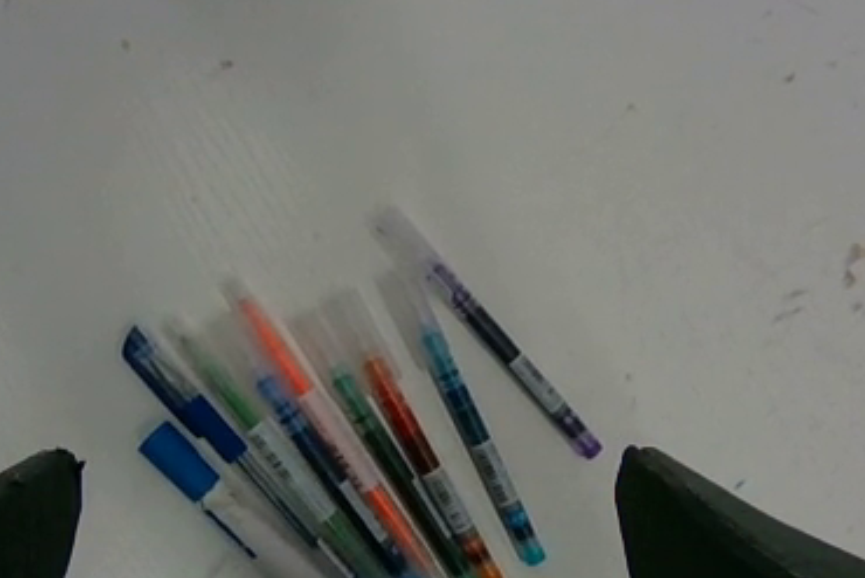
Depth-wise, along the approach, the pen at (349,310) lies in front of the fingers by 182 mm.
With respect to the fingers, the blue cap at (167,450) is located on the left.
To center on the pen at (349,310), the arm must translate left.
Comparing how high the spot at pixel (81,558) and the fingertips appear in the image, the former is lower.
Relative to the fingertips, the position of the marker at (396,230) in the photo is higher.
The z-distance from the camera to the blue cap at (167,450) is 354 mm.
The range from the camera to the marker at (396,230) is 391 mm.
